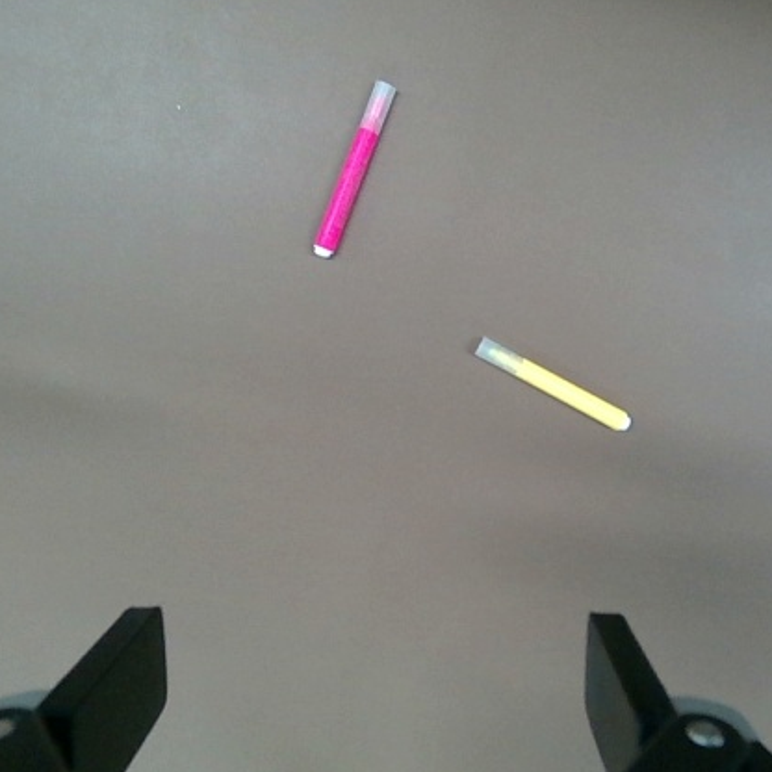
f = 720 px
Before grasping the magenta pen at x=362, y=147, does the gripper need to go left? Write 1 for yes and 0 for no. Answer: 1
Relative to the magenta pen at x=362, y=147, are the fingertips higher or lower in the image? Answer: The fingertips are lower in the image.
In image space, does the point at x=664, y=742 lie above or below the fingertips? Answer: In the photo, the point at x=664, y=742 is below the fingertips.
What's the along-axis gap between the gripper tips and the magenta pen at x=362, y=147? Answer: Looks like 392 mm.
